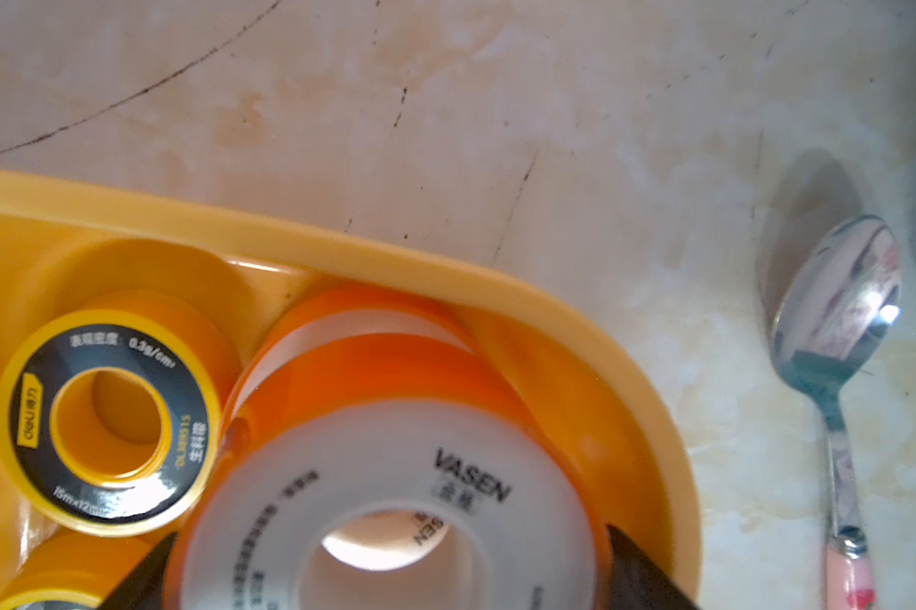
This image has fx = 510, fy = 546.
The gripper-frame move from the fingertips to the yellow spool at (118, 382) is 0.073 m to the left, 0.004 m up and 0.044 m forward.
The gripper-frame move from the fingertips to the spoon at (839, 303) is 0.117 m to the right, 0.021 m up and 0.054 m forward.
